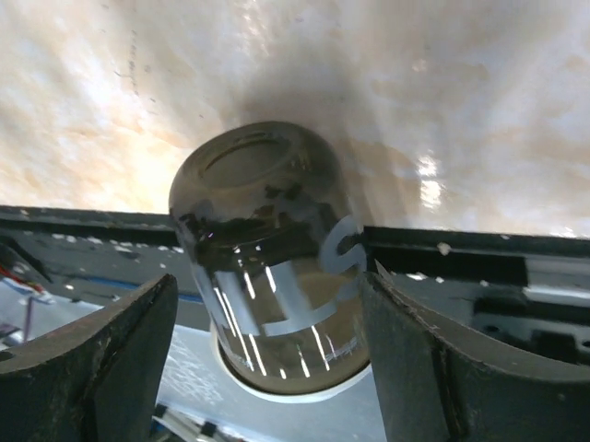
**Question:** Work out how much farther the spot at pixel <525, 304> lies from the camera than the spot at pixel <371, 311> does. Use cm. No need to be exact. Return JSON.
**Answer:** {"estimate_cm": 6}

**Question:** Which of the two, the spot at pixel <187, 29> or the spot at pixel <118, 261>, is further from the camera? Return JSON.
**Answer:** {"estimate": "spot at pixel <118, 261>"}

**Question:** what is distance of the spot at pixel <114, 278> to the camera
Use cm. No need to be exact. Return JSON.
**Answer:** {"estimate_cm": 36}

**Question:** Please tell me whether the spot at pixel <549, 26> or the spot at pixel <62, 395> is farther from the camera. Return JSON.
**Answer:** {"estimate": "spot at pixel <549, 26>"}

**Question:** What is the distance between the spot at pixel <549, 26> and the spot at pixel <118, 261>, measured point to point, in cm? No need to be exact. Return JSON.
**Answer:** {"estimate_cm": 32}

